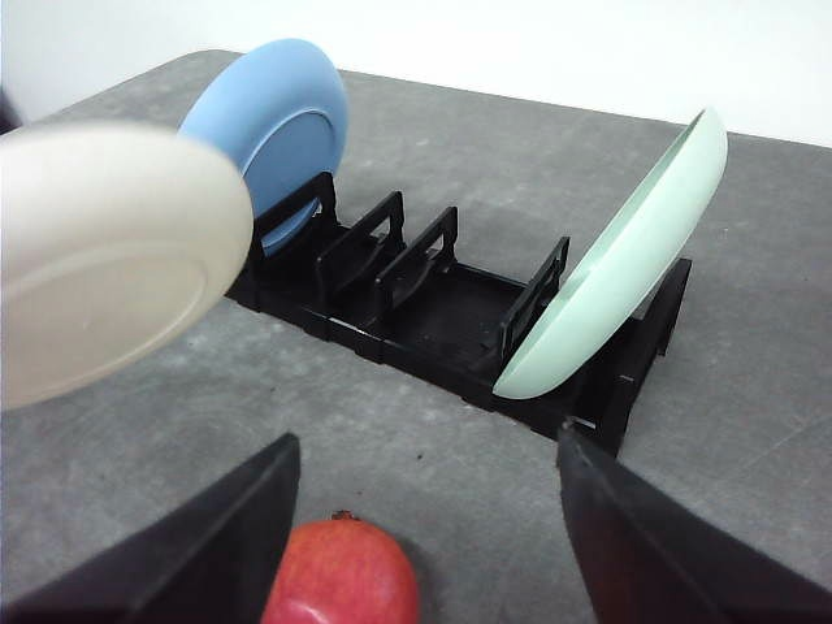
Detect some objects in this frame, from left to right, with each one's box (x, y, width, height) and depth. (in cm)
white plate: [0, 124, 252, 284]; 26.3 cm
blue plate: [179, 39, 168, 216]; 39.6 cm
black dish rack: [228, 173, 464, 282]; 46.0 cm
red apple: [261, 512, 158, 112]; 25.0 cm
light green plate: [493, 108, 234, 291]; 25.3 cm

